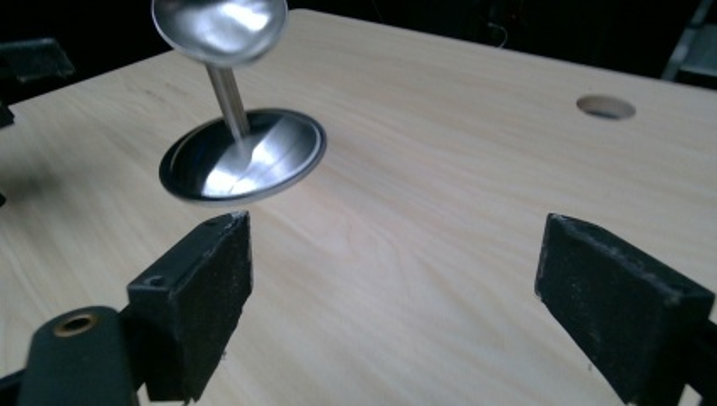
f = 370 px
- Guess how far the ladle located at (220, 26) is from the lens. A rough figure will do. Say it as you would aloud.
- nine inches
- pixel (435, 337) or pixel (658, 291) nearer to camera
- pixel (658, 291)
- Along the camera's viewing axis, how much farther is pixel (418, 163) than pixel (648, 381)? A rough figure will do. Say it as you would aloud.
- nine inches
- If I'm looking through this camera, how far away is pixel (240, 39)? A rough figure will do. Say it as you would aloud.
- nine inches
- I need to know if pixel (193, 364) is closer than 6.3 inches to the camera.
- yes
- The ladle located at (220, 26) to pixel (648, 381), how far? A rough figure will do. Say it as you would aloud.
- eleven inches
